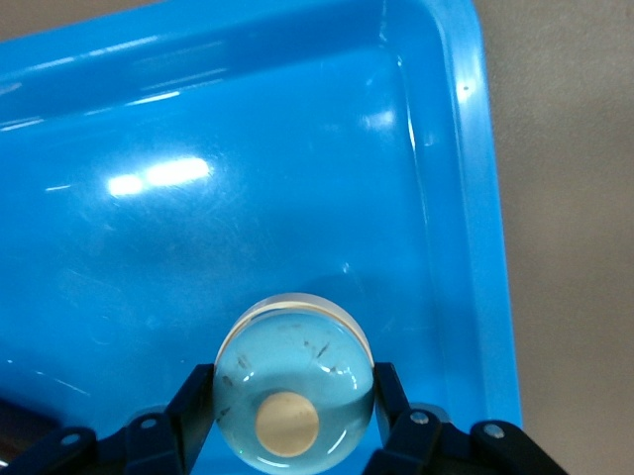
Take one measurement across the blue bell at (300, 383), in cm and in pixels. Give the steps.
Real size ≈ 5.4 cm
Edge pixels: (213, 383), (373, 383)
Size in pixels = 373 - 213 = 160 px
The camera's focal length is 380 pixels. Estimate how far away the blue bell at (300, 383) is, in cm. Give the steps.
Distance from the camera = focal length · real size / size in pixels = 380 · 5.4 / 160 = 12.8 cm
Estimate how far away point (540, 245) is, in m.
0.172
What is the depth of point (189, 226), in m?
0.184
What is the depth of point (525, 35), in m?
0.157
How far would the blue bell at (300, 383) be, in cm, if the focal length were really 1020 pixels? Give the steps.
Distance from the camera = focal length · real size / size in pixels = 1020 · 5.4 / 160 = 34.4 cm
